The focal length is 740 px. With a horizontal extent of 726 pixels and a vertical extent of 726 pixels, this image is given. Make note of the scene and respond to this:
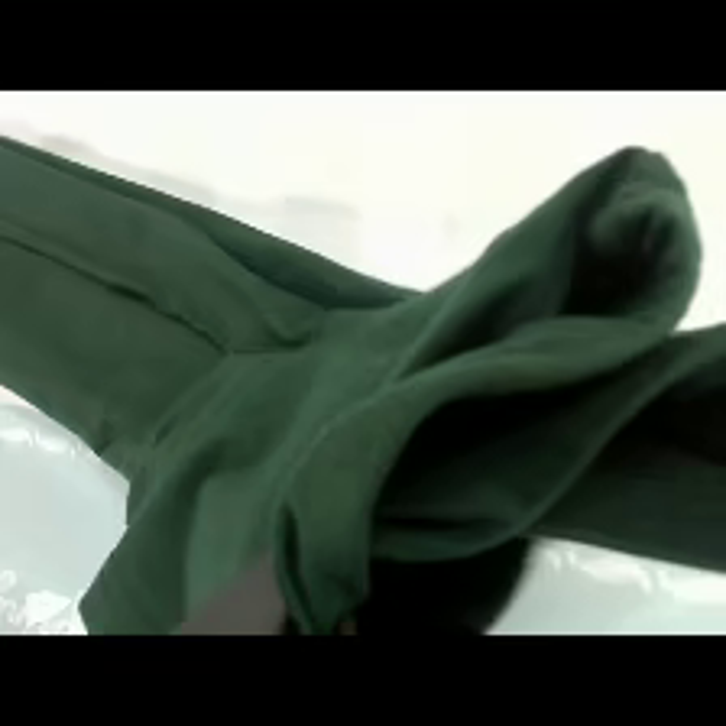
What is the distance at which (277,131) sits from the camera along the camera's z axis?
341 millimetres

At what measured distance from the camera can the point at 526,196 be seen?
0.294 meters

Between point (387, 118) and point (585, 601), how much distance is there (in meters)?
0.220

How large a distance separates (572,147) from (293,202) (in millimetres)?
123

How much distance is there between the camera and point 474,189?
304mm

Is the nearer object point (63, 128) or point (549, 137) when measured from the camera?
point (549, 137)

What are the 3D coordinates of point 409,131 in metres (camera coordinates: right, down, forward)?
(0.040, -0.115, 0.313)

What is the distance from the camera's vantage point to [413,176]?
1.034 ft

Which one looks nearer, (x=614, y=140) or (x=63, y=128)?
(x=614, y=140)

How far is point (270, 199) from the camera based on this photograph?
1.141ft

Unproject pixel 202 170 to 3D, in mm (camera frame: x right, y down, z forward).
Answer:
(-55, -114, 362)

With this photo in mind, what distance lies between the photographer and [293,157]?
0.340m

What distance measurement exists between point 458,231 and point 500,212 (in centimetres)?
1.9

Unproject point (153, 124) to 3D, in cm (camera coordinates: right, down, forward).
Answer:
(-8.1, -13.9, 37.2)

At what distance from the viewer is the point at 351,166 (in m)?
0.327

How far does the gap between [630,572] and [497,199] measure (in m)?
0.160

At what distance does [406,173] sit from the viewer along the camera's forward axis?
31.6cm

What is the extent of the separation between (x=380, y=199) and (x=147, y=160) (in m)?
0.130

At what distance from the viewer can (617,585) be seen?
0.303 meters

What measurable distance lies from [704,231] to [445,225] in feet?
0.317
